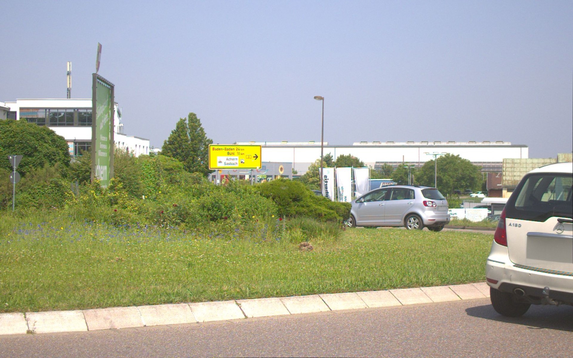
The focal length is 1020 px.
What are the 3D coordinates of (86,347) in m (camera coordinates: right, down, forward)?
(-1.58, 1.36, 8.14)

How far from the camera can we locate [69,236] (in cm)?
1396

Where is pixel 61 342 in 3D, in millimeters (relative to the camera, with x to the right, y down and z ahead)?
(-1814, 1355, 8316)

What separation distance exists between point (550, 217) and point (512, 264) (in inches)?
21.7

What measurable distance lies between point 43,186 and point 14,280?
43949mm

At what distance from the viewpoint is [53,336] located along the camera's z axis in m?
8.70

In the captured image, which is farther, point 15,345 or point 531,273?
point 531,273

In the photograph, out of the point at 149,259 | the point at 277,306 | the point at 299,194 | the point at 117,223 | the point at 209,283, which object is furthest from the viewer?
the point at 299,194

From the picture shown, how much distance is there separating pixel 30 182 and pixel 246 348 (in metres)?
47.3

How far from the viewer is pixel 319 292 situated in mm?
10560

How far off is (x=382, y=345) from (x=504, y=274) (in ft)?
5.06

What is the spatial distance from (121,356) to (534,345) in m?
3.51

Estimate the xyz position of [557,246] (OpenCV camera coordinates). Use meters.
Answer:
(2.43, 0.63, 9.10)

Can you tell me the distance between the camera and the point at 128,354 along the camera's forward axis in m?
7.88

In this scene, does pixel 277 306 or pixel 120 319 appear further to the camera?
pixel 277 306

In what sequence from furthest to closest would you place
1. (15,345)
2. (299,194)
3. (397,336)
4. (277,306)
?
1. (299,194)
2. (277,306)
3. (397,336)
4. (15,345)

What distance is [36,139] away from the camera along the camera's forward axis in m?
55.7

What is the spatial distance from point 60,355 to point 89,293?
2.48m

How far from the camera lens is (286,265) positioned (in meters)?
13.2

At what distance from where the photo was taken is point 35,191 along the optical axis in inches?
2105

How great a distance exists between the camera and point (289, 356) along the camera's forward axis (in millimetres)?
7853

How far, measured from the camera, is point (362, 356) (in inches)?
313

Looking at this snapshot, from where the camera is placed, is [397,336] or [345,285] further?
[345,285]
